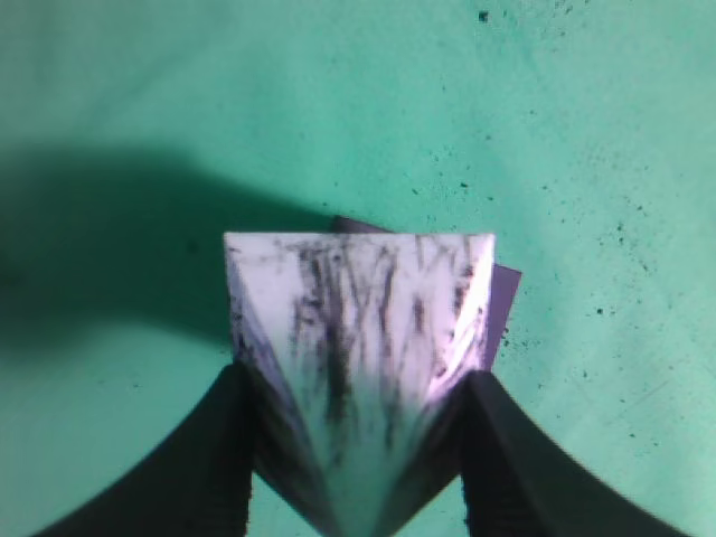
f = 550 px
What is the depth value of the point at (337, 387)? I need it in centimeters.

10.5

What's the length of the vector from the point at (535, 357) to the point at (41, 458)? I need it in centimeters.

19.1

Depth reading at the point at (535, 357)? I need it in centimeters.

21.7

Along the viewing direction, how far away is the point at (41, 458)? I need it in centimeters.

20.6

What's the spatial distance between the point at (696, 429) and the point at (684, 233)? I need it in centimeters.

7.6

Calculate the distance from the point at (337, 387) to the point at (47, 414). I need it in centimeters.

15.4

